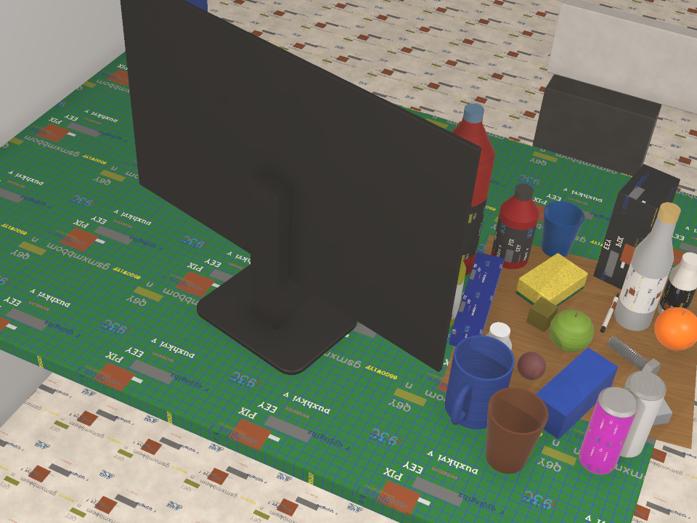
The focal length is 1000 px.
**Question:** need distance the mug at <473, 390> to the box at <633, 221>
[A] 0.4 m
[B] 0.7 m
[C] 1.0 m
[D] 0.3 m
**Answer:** A

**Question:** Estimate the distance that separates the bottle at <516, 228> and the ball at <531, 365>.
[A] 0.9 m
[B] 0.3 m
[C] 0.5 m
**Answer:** B

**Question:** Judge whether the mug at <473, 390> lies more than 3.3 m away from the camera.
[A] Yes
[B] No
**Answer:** B

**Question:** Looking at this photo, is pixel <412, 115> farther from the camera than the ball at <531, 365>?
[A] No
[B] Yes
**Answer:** A

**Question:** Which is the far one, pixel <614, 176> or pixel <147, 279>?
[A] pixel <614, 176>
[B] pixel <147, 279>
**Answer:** A

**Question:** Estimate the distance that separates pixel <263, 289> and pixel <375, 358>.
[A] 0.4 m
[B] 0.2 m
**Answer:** B

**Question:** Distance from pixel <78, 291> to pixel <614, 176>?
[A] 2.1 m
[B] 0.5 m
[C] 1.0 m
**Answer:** C

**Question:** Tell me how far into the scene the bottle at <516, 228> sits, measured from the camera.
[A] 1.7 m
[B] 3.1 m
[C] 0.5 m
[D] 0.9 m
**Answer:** A

